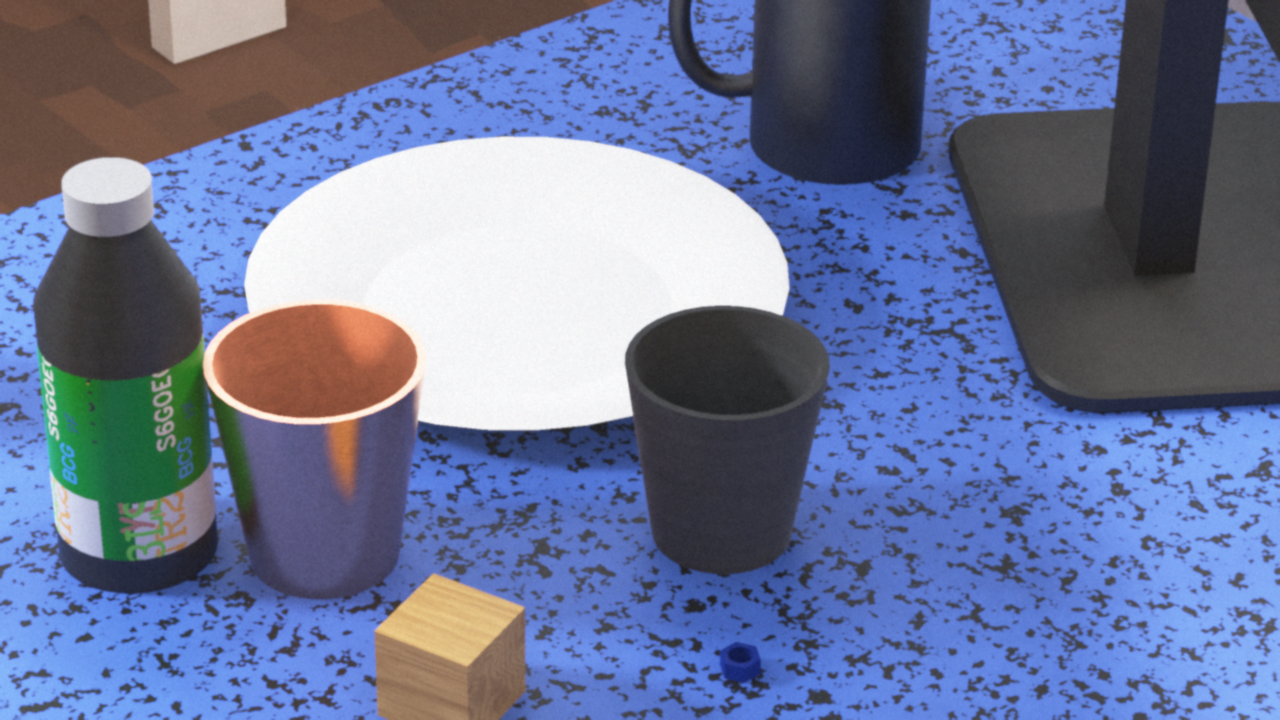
Query: camera to the plate at column 521, row 266 distance pls
Result: 1372 millimetres
Query: Please tell me the depth of the bottle at column 124, row 390 as seen from the camera.
Result: 1147 millimetres
Query: Tell me how far into the scene the cup at column 318, row 470 sits, measured from the camera.
Result: 1153 millimetres
Query: From this vantage point, how far off is the surface at column 40, row 301?
Result: 1149 millimetres
